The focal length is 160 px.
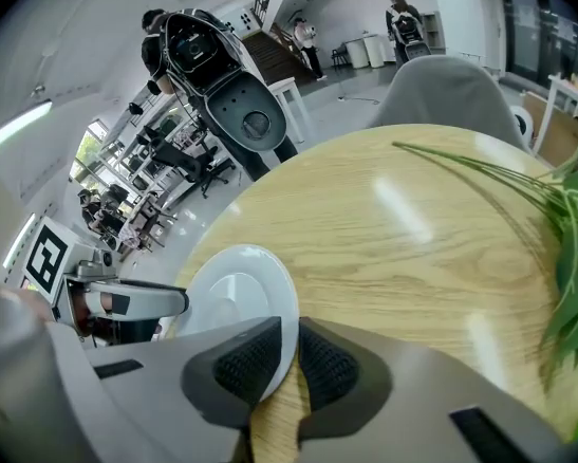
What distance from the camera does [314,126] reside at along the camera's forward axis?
6.794 feet

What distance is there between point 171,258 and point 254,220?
230.5 centimetres

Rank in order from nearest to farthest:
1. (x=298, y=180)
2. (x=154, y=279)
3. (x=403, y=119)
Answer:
(x=298, y=180) → (x=403, y=119) → (x=154, y=279)

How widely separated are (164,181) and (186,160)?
220.6 centimetres

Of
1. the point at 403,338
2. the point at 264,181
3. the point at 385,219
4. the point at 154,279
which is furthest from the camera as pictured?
the point at 154,279

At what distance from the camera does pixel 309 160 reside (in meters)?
0.223

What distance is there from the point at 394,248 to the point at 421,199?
0.057m

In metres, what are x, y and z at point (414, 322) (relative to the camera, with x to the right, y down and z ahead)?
(0.079, 0.057, 0.076)

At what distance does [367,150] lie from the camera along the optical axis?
0.591ft

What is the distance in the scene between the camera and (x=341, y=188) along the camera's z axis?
0.541 ft

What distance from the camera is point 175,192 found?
2.865 metres

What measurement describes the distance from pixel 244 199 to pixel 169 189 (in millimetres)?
4175

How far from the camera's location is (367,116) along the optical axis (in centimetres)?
169.8

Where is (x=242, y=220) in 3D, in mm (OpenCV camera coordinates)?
(-64, -16, 215)

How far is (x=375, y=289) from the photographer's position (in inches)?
3.91

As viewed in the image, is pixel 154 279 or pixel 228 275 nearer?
pixel 228 275

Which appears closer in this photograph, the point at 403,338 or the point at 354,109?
the point at 403,338

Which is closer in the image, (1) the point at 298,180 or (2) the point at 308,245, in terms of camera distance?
(2) the point at 308,245

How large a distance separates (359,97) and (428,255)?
331.6 centimetres

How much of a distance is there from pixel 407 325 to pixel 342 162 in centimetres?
18.4

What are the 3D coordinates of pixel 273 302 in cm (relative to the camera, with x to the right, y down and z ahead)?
(-1.5, 6.6, 13.8)

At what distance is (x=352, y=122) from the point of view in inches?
68.59

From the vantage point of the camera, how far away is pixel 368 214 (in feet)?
0.441
